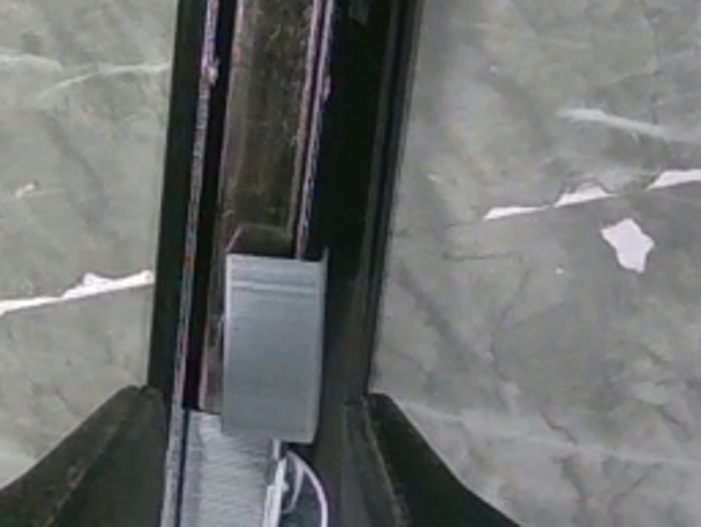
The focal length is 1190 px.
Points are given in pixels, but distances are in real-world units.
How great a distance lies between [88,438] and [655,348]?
3.85 inches

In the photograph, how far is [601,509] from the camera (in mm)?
200

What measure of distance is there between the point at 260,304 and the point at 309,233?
0.038 ft

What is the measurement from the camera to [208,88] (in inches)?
5.83

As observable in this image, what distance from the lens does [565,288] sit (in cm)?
18.5

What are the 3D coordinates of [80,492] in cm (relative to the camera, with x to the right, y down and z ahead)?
(-2.4, 2.0, 10.4)

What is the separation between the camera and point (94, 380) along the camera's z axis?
20.0 centimetres

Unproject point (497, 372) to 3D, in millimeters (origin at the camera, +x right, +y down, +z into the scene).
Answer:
(23, 18, 192)

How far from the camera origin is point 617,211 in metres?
0.179

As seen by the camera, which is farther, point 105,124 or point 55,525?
point 105,124

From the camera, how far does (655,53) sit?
0.170 m

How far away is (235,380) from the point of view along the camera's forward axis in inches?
6.27

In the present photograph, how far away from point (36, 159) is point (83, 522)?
0.098 m

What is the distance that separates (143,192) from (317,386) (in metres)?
0.047

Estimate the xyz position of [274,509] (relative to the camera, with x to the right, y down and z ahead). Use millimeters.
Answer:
(-11, 36, 173)

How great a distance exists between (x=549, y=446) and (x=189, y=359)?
6.6cm

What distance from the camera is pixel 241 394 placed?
160 millimetres

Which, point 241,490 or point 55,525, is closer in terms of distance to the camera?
point 55,525

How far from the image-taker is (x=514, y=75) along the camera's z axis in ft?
0.567

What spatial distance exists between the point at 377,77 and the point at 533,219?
0.040 meters
